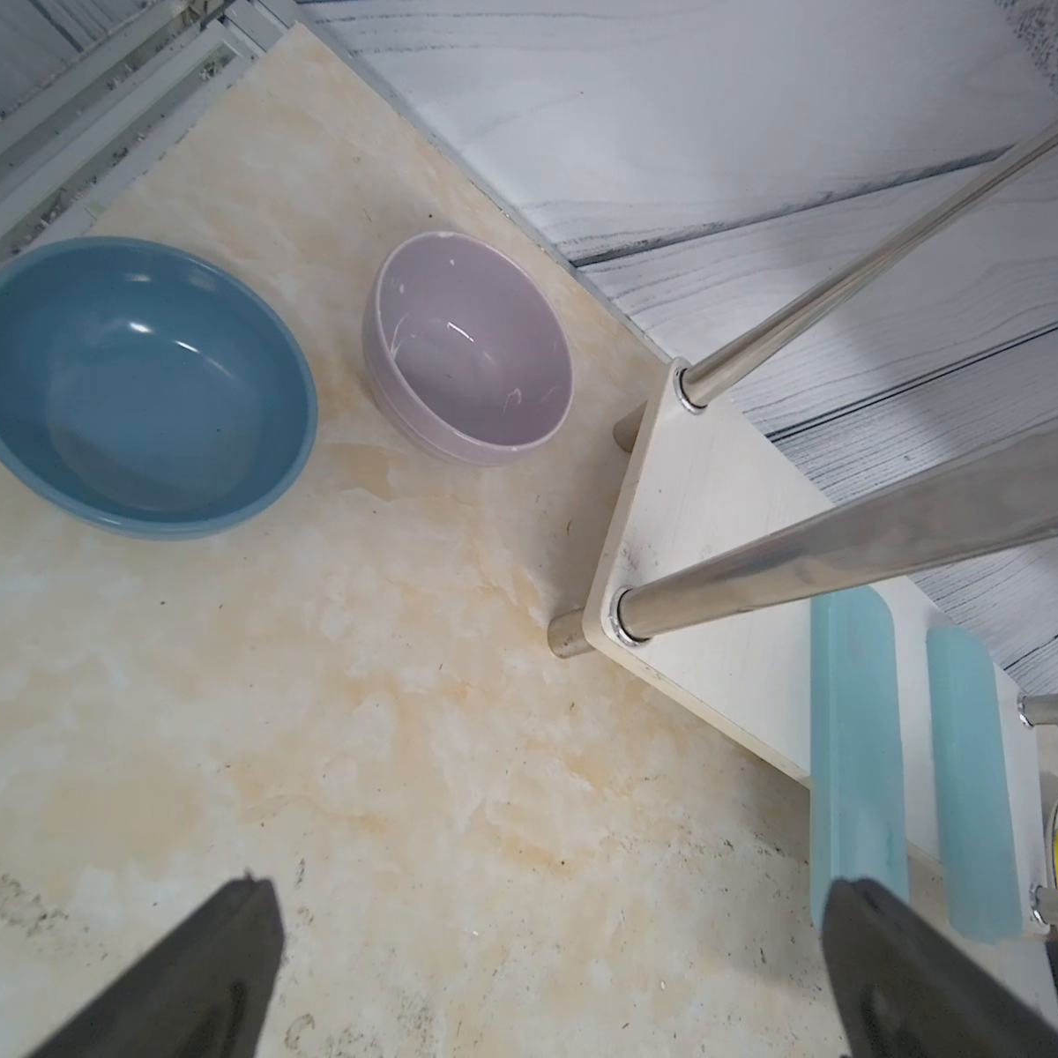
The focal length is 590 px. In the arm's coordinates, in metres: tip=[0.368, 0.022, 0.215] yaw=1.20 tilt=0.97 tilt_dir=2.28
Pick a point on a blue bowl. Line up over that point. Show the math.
Blue bowl: pixel (136, 383)
Spot straight below the gripper: (271, 831)
Gap right in the picture ~ -0.082 m
Gap up in the picture ~ 0.171 m
Picture right, in the arm's axes = (cos(yaw), sin(yaw)) = (cos(1.20), sin(1.20)) = (0.362, 0.932)
Picture up, in the arm's axes = (-sin(yaw), cos(yaw)) = (-0.932, 0.362)
Move = gap right * picture right + gap up * picture up = -0.082 * (0.362, 0.932) + 0.171 * (-0.932, 0.362) = (-0.189, -0.015) m
Target = tip + move = (0.368, 0.022) + (-0.189, -0.015) = (0.179, 0.007) m
Length of the move = sqrt((-0.189)**2 + (-0.015)**2) = 0.190 m
Lined up to begin with (within 0.02 m)? 0.190 >= 0.02, so no
